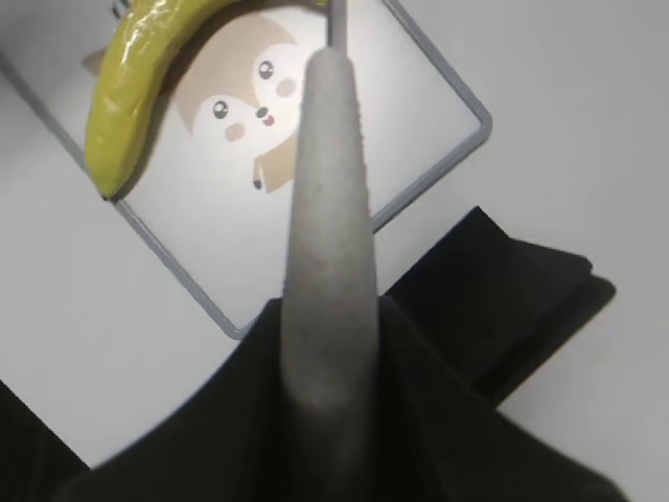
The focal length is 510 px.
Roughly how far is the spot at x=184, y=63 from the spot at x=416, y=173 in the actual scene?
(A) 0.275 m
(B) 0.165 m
B
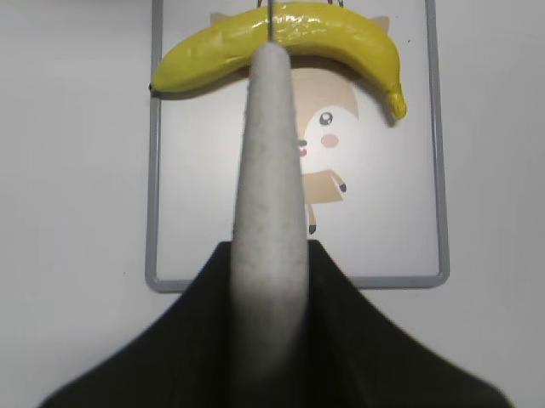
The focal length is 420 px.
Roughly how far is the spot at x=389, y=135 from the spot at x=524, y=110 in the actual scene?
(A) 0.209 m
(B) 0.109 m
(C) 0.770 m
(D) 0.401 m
B
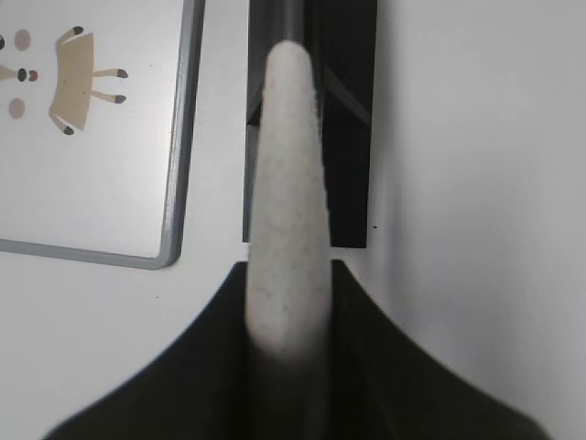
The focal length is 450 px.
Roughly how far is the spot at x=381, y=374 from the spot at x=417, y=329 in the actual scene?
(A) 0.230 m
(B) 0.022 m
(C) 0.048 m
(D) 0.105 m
A
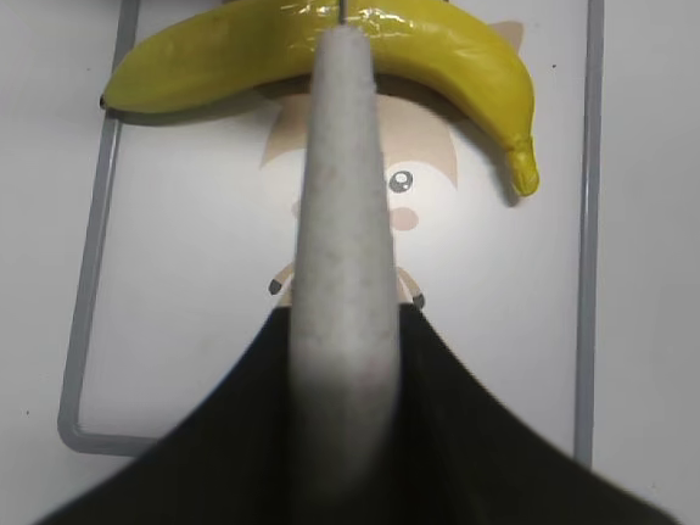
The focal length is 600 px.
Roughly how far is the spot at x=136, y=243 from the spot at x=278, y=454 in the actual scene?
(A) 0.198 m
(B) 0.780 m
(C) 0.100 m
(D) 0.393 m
A
